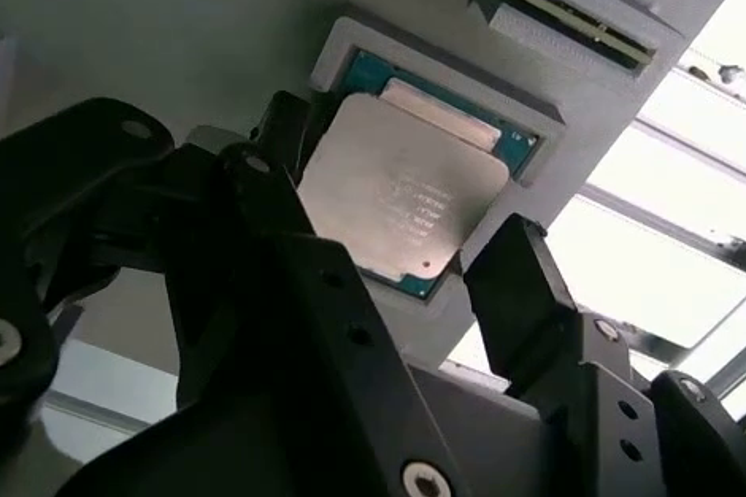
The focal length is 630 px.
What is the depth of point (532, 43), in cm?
12.0
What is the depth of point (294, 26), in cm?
14.4
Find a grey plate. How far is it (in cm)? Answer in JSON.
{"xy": [399, 189], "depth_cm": 14.9}
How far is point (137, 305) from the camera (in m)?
0.19
